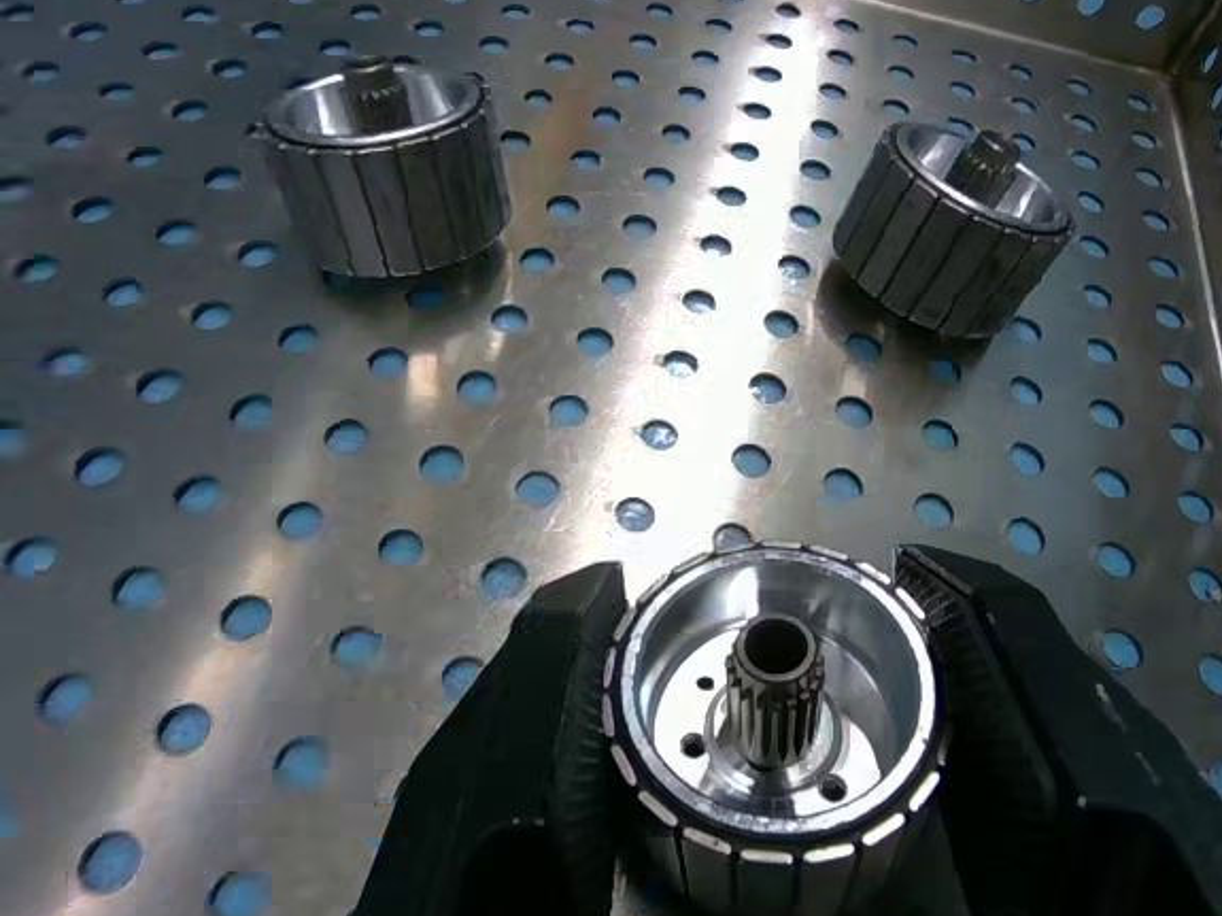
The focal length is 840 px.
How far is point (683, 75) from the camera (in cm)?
19.9
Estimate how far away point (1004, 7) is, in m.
0.23
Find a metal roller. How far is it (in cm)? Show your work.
Position in the image: (770, 719)
Opposite edges: (624, 774), (940, 698)
Size in the image = √((940 - 624)² + (774 - 698)²) = 325 px
Real size ≈ 3.3 cm
Distance = focal length × real size / size in the image = 840 × 3.3 / 325 = 8.5 cm
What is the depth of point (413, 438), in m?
0.13
